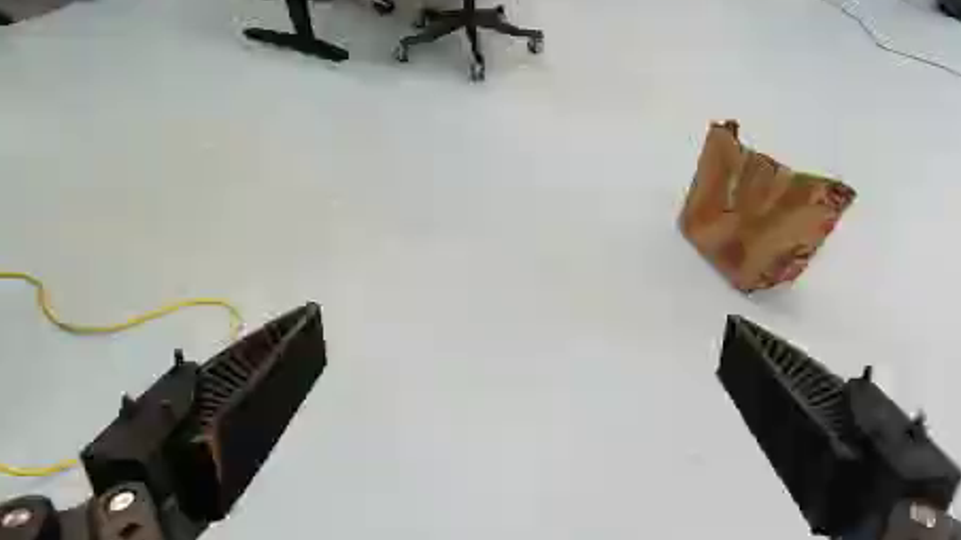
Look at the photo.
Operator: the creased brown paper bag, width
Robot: about 0.3 metres
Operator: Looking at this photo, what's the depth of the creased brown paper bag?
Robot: about 1.2 metres
